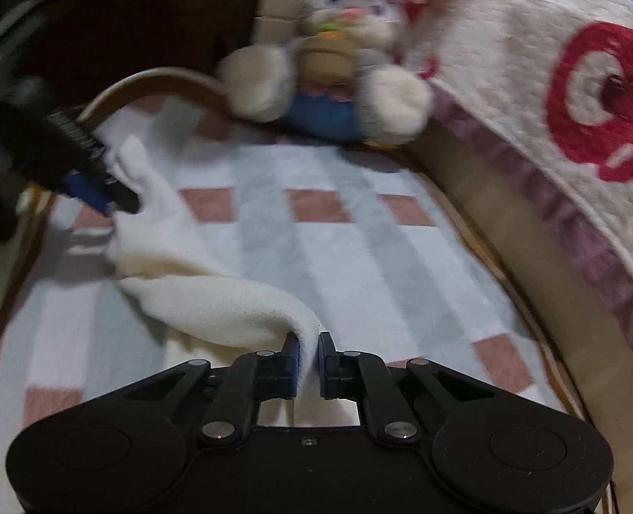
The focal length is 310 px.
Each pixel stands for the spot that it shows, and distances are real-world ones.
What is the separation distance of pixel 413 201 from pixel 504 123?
193mm

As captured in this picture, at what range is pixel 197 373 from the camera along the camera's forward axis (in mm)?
78

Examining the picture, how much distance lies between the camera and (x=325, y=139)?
0.53 m

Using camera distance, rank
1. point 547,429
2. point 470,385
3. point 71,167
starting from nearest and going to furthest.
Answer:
point 547,429, point 470,385, point 71,167

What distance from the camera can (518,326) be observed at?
0.31 metres

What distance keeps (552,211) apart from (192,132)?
49.2 cm

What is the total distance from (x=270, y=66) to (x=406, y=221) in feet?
0.95

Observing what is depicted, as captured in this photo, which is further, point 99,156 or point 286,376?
point 99,156

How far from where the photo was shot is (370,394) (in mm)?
70

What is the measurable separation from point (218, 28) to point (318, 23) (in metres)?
0.17

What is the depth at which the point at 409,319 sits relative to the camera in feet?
0.90

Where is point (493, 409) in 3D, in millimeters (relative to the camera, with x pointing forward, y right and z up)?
(57, 42, -35)

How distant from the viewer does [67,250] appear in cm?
23.0

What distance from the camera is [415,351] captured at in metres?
0.25

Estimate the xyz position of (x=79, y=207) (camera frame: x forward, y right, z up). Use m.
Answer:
(0.274, -0.274, 0.061)

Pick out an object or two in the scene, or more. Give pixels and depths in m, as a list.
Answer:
- plush rabbit (329,78): 0.405 m

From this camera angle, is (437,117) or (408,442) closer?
(408,442)

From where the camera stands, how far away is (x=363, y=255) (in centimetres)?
32.5
